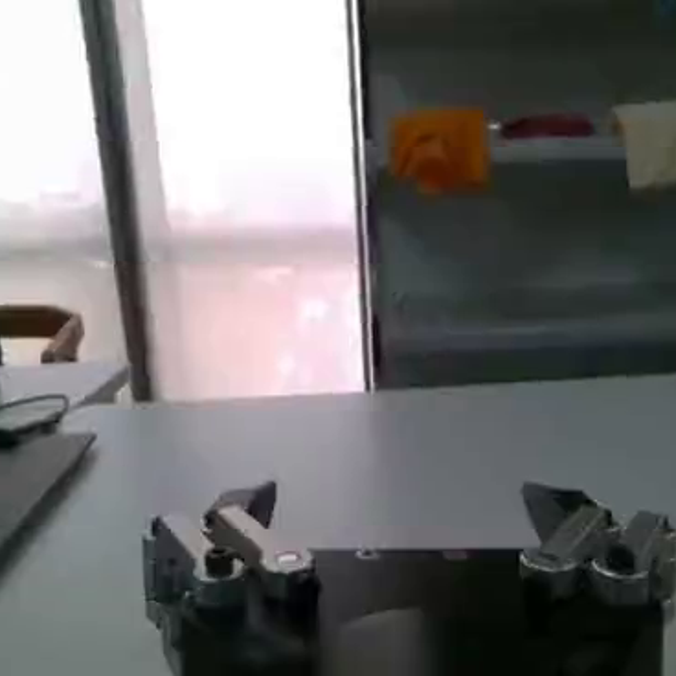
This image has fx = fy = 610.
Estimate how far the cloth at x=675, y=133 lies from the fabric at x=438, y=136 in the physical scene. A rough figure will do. About 450 mm.
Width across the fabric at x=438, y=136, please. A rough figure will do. About 184 mm.
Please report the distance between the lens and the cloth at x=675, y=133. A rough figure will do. About 1131 mm.
